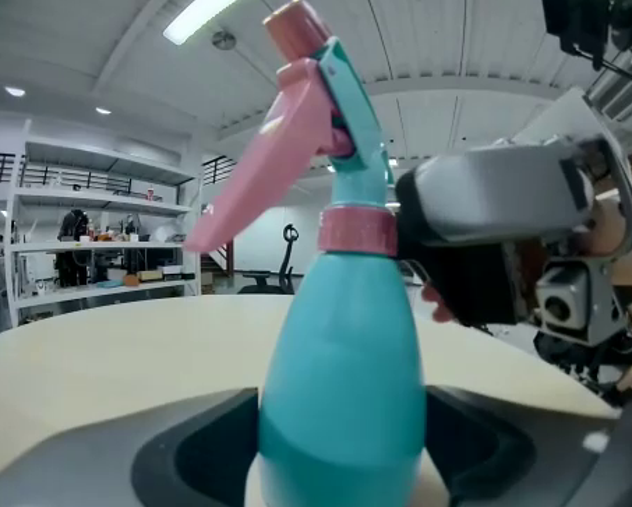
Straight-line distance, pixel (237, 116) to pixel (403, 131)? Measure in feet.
Estimated: 8.1 ft.
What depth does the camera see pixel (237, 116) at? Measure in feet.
Looks like 9.3 ft.
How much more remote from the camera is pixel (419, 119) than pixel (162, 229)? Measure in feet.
Pixel (419, 119) is 1.5 ft farther back.
